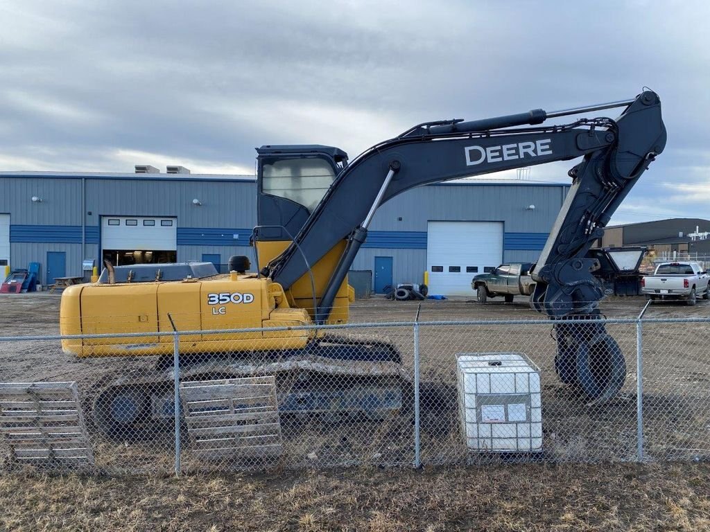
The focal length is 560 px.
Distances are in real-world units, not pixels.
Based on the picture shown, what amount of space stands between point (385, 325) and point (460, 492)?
1805 mm

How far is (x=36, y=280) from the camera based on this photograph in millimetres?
29469

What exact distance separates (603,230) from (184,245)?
83.9 feet

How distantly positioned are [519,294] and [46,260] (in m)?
24.3

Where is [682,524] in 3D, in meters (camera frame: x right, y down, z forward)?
(2.71, 2.13, 4.61)

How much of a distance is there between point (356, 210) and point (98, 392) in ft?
13.4

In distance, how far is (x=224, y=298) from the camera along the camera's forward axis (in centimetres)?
686

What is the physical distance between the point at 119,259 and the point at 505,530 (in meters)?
29.7

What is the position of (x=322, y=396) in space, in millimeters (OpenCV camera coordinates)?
(-404, 1605, 6844)

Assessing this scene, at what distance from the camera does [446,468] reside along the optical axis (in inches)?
226

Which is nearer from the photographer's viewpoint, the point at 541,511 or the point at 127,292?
the point at 541,511

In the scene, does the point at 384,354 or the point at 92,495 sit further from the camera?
the point at 384,354

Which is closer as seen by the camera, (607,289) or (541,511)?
(541,511)

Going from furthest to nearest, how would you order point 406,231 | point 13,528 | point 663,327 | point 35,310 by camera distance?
point 406,231 → point 35,310 → point 663,327 → point 13,528

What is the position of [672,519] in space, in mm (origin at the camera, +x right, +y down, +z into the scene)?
(2683, 2139, 4703)

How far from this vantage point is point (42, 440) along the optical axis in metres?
5.70

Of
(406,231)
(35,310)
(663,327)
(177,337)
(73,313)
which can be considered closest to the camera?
(177,337)

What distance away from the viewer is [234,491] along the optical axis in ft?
17.5

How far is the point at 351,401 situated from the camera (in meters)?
6.89

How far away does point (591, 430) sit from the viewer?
22.4ft

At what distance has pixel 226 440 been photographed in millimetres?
5879

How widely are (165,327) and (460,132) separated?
14.8 feet

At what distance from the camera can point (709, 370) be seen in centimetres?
1060
